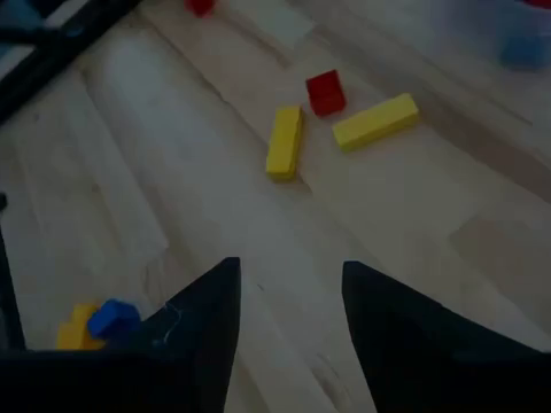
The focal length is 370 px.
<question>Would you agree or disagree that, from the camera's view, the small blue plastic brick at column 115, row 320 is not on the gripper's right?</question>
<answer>agree</answer>
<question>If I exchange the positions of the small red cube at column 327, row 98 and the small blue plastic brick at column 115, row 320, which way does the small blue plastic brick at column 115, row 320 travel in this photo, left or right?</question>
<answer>right</answer>
